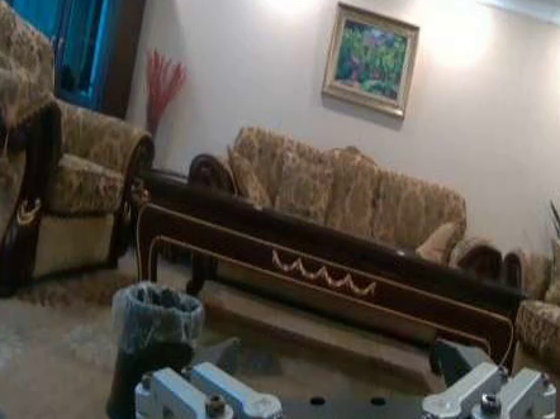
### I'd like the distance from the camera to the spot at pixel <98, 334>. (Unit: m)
About 1.648 m.

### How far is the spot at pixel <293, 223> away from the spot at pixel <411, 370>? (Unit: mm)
About 1087 mm.

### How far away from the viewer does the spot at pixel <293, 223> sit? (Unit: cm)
About 172.6 cm.

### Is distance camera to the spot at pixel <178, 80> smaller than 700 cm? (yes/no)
Yes.

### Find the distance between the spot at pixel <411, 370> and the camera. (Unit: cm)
About 226.7 cm.

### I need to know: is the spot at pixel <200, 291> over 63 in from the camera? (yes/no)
Yes.

